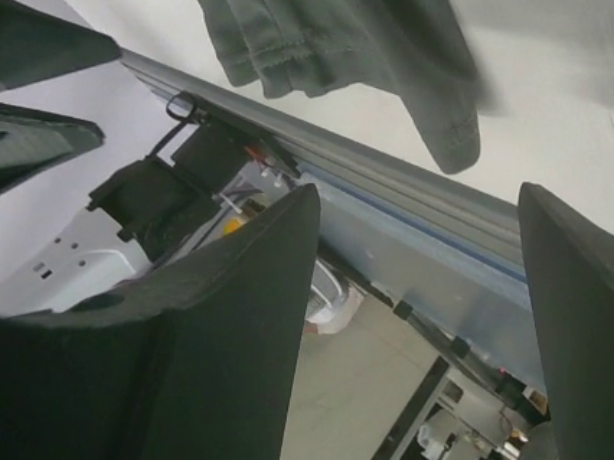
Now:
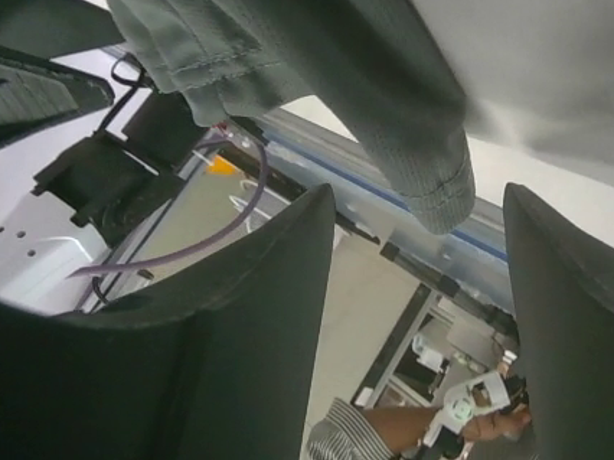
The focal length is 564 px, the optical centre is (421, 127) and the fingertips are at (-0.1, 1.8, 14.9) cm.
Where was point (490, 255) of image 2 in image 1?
[504, 275]
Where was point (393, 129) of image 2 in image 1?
[422, 78]
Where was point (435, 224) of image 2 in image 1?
[448, 160]
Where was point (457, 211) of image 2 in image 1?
[465, 154]
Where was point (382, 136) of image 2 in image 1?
[412, 84]
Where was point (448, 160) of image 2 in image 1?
[460, 109]
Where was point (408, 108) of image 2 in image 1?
[433, 63]
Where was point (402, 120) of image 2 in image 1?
[429, 71]
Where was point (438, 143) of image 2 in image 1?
[453, 94]
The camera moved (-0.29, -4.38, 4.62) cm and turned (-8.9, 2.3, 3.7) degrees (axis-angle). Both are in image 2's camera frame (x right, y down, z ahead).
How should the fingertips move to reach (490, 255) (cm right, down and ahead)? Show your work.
Match in image 1: (504, 275)
Lens distortion: small
Corrected for the turn = (504, 275) rotated by (8.9, -2.3, -3.7) degrees = (485, 179)
Shift in y = 179 - 255 = -76 px
Pixels from centre = 179 - 127 = 52 px
Depth = (focal length * move down - pixels from centre * move ahead) / shift = (564 * (-4.38) - 52 * 4.62) / (-76) = (-2470.32 - 240.24) / (-76) = -2710.56 / (-76) = 35.7 cm
Right of the camera = (x - centre x) * depth / focal length = (490 - 421) * 35.7 / 564 = 4.4 cm
Down from the camera = (y - centre y) * depth / focal length = (255 - 127) * 35.7 / 564 = 8.1 cm
Offset = (right, down, depth) - fingertips = (4.4, 8.1, 35.7) - (-0.1, 1.8, 14.9) = (4.5, 6.3, 20.8) cm
Between the fingers? no
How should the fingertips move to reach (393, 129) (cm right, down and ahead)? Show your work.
Match in image 1: (422, 78)
Lens distortion: small
Corrected for the turn = (422, 78) rotated by (8.9, -2.3, -3.7) degrees = (393, -11)
Shift in y = -11 - 129 = -140 px
Pixels from centre = -11 - 127 = -138 px
Depth = (focal length * move down - pixels from centre * move ahead) / shift = (564 * (-4.38) - (-138) * 4.62) / (-140) = (-2470.32 - (-637.56)) / (-140) = -1832.76 / (-140) = 13.1 cm
Right of the camera = (x - centre x) * depth / focal length = (393 - 421) * 13.1 / 564 = -0.7 cm
Down from the camera = (y - centre y) * depth / focal length = (129 - 127) * 13.1 / 564 = 0.0 cm
Offset = (right, down, depth) - fingertips = (-0.7, 0.0, 13.1) - (-0.1, 1.8, 14.9) = (-0.6, -1.8, -1.8) cm
Between the fingers? no
